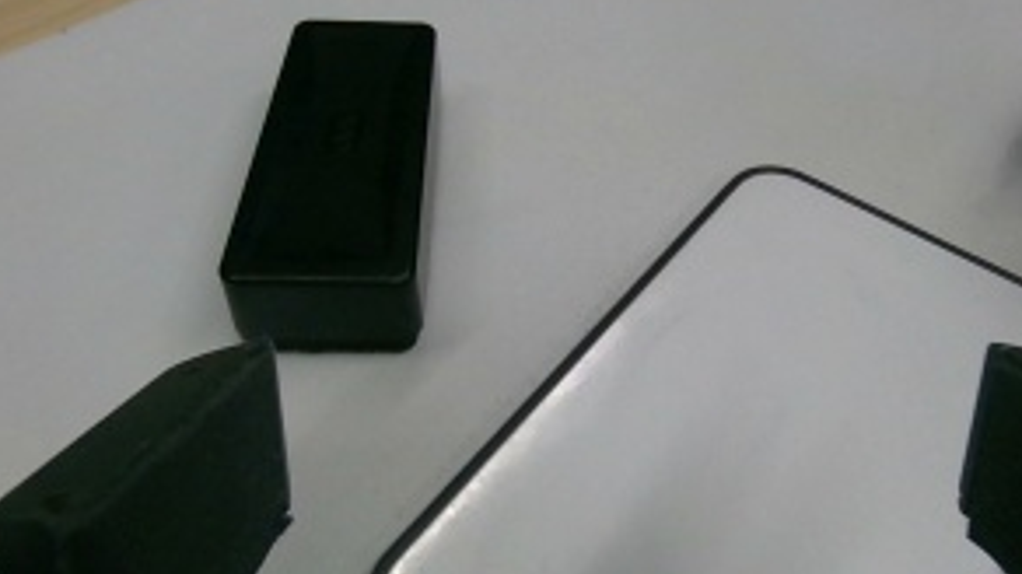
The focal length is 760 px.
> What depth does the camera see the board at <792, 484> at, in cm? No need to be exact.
19 centimetres.
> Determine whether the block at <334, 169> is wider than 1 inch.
Yes.
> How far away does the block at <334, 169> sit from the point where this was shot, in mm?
214 millimetres.
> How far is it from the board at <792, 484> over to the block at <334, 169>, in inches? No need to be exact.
6 inches.
